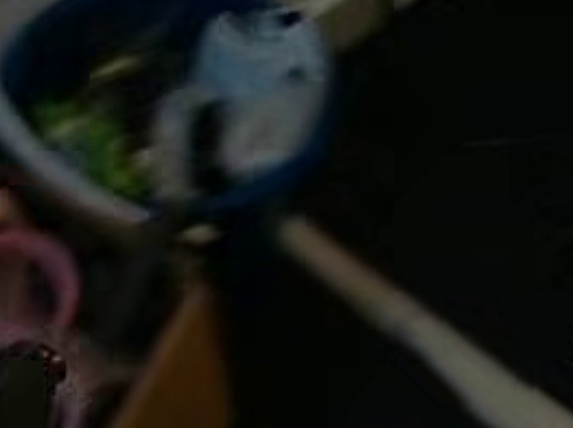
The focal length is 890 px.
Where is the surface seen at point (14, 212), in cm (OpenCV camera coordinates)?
(-21.1, -0.1, 68.9)

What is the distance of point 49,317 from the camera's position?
64.5 cm

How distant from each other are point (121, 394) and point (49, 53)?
0.382 meters

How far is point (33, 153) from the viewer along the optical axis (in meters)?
0.692

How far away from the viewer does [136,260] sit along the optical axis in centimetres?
65.0

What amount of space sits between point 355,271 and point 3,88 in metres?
0.463

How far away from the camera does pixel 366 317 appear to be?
101.2 cm

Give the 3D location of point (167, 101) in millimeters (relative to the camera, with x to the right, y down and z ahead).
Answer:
(-111, -104, 835)

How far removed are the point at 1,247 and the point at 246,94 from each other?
28.6 cm

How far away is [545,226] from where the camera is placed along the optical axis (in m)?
1.074

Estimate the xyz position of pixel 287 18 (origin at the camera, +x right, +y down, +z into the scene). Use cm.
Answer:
(0.1, -18.7, 86.7)

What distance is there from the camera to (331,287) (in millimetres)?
1040

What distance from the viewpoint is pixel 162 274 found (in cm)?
65.2

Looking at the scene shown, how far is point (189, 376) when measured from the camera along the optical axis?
2.165 ft

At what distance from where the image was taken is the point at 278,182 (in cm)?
76.5

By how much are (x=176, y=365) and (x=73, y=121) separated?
0.259m
